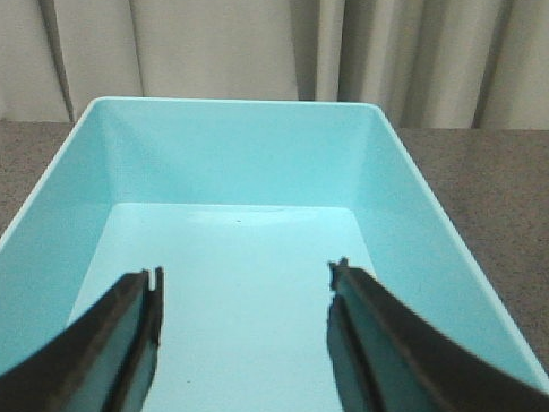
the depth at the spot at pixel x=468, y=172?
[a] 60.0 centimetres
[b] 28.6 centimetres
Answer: [a]
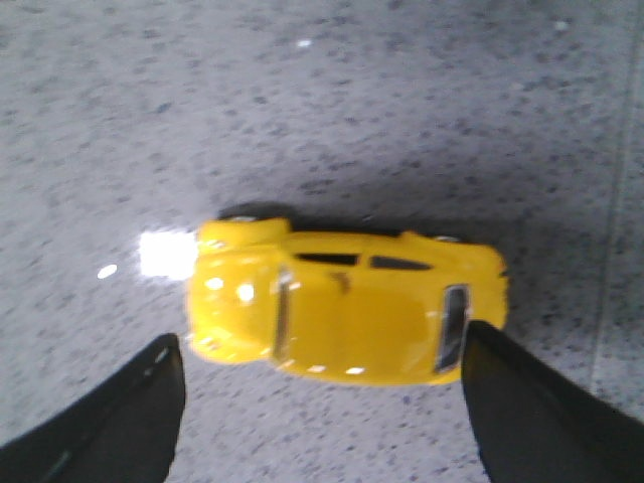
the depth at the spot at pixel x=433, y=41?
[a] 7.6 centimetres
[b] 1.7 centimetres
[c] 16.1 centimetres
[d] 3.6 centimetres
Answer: [c]
